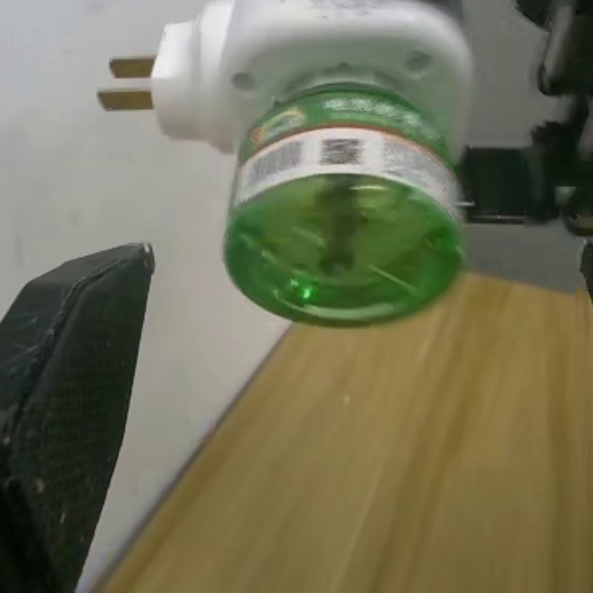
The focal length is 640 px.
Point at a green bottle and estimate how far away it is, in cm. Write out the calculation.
Pixel: (341, 248)
Endpoints: (343, 85), (343, 325)
Apparent size = 325 - 85 = 240 px
Actual size ≈ 4.1 cm
Distance = focal length * actual size / apparent size = 640 * 4.1 / 240 = 10.9 cm
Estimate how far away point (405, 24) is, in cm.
10.7
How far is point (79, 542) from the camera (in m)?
0.070
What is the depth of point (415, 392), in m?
0.473
